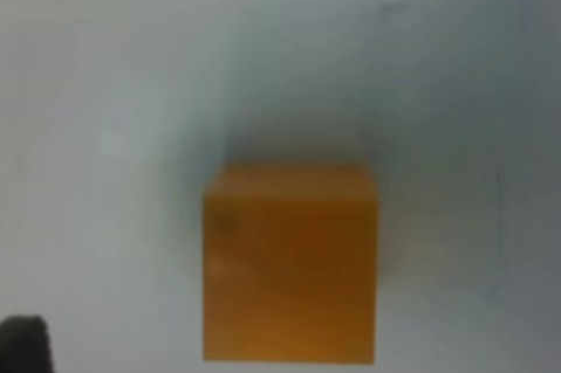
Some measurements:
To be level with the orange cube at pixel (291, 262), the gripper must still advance 3.8 centimeters.
